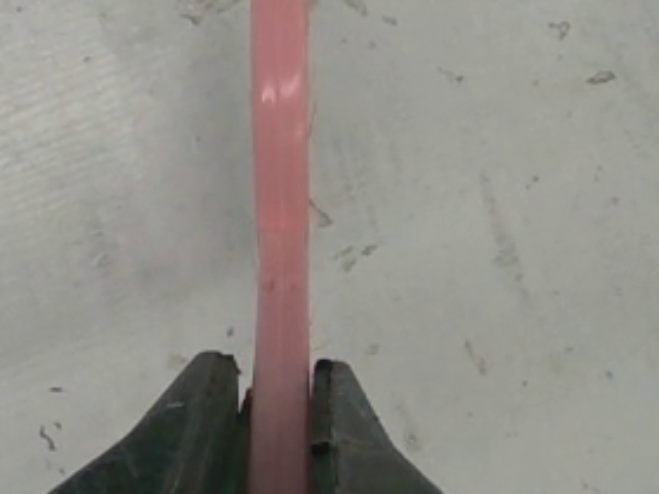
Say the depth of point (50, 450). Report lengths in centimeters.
33.3 cm.
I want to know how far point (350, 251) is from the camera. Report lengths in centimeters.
35.9 cm.
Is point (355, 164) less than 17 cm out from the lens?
No.
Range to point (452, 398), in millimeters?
367 mm.
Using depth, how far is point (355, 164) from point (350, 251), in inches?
1.2 in.
